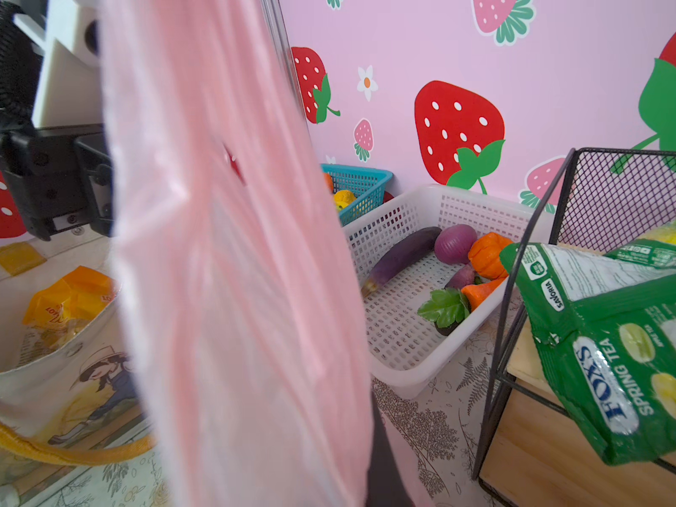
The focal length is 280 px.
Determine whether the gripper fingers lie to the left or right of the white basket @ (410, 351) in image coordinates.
left
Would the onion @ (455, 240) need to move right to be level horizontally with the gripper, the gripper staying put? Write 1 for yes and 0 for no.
0
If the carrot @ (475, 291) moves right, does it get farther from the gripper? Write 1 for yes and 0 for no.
1
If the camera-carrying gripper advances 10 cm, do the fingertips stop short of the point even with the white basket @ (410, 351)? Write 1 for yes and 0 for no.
1
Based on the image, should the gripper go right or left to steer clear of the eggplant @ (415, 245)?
left
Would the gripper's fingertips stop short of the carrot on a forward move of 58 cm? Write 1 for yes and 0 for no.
0
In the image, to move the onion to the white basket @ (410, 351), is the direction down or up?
down
